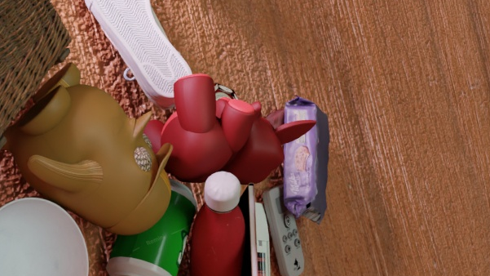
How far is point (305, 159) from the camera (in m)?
1.23
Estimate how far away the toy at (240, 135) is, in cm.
97.3
